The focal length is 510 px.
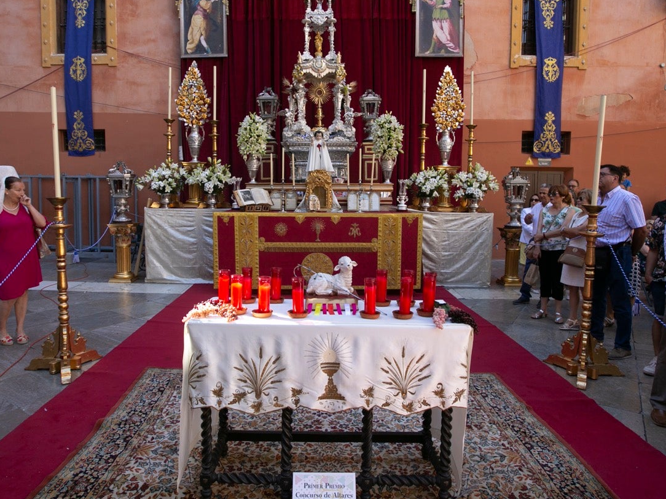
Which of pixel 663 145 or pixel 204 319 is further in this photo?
pixel 663 145

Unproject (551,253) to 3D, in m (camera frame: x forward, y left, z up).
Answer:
(5.80, -2.47, -0.03)

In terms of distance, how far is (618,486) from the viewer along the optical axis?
287 cm

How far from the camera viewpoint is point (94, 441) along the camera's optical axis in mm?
3188

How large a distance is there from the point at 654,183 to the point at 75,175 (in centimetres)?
1152

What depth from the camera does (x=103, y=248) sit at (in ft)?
32.6

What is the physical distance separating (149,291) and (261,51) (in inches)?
202

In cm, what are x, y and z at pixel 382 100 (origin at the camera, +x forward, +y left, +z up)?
(943, -93, 282)

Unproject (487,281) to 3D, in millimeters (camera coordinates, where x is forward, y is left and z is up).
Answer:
(7605, -2290, -466)

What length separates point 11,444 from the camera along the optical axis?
3144mm

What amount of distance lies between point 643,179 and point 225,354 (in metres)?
10.3

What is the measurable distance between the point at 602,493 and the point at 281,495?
67.1 inches

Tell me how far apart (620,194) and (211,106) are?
7.20 meters

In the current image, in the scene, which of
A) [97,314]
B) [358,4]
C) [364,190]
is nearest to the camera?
[97,314]

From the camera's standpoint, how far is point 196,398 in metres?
2.51

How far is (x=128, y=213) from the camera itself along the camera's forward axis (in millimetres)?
8070

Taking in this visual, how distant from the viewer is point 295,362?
2.51 metres

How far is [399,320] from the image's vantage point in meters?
2.62

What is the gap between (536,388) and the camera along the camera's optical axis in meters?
4.12

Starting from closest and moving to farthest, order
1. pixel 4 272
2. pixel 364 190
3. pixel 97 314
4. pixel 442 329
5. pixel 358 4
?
pixel 442 329 < pixel 4 272 < pixel 97 314 < pixel 364 190 < pixel 358 4

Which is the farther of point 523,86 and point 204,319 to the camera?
point 523,86

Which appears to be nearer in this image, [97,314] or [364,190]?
[97,314]

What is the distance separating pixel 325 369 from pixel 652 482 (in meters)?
1.98
